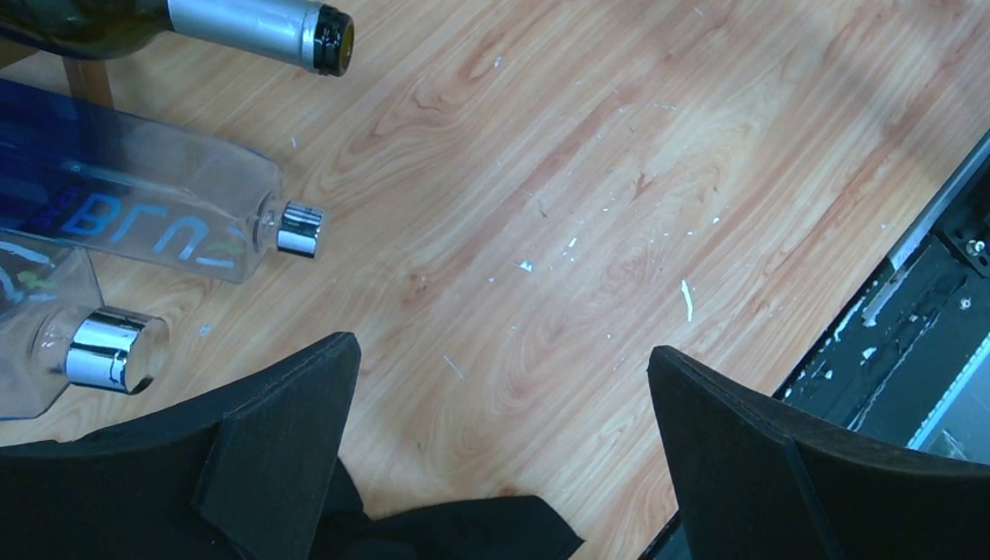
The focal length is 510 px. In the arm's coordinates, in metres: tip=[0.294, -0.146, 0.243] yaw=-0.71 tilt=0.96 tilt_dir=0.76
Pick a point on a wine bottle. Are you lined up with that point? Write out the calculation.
Wine bottle: pixel (74, 341)
Where the gripper would land, going straight down: (458, 334)
Offset right in the picture ≈ -0.159 m
Offset up in the picture ≈ -0.004 m
Picture right, in the arm's axes = (cos(yaw), sin(yaw)) = (cos(-0.71), sin(-0.71)) = (0.758, -0.652)
Picture up, in the arm's axes = (-sin(yaw), cos(yaw)) = (0.652, 0.758)
Move = offset right × picture right + offset up × picture up = -0.159 × (0.758, -0.652) + (-0.004) × (0.652, 0.758) = (-0.123, 0.101) m
New position = tip + move = (0.294, -0.146) + (-0.123, 0.101) = (0.171, -0.045) m
Distance to move = √((-0.123)² + 0.101²) = 0.159 m
Lined up (within 0.02 m)? 0.159 ≥ 0.02, so no
